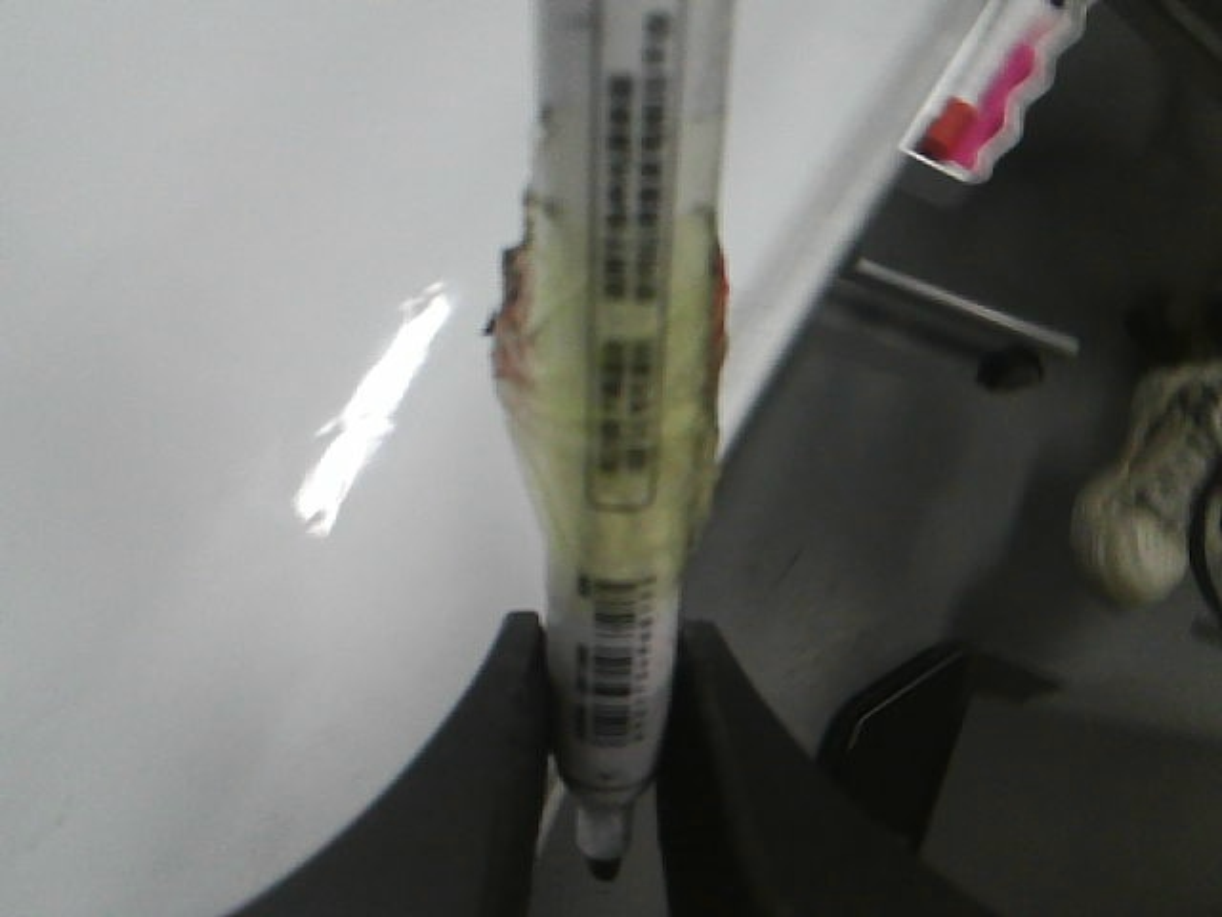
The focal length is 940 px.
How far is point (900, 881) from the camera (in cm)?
6.5
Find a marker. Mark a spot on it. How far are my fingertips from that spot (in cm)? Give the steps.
Where the fingertips would meet: at (608, 688), depth ≈ 11.6 cm
Marker: at (623, 383), depth ≈ 7.4 cm
Forward = object depth − fingertip depth = 7.4 − 11.6 = -4.2 cm
Right of the fingertips ≈ 0.1 cm
Down from the fingertips ≈ -3.6 cm
Distance = √(forward² + right² + down²) = √((-4.2)² + 0.1² + (-3.6)²) = 5.5 cm
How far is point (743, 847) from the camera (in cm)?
6.9
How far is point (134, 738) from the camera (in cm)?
20.2
